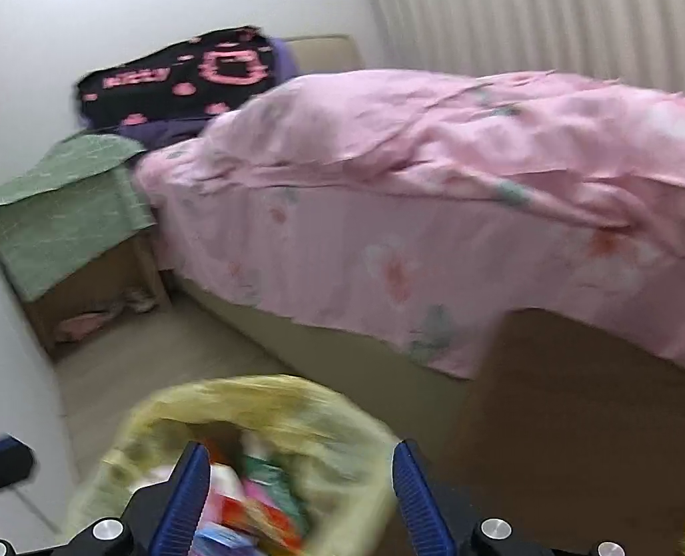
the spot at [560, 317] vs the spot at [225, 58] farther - The spot at [225, 58]
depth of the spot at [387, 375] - 72.8 cm
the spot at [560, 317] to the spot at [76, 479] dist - 116.6 cm
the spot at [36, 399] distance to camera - 91.9 cm
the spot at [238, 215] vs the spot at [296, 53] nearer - The spot at [238, 215]
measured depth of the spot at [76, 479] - 84.9 cm
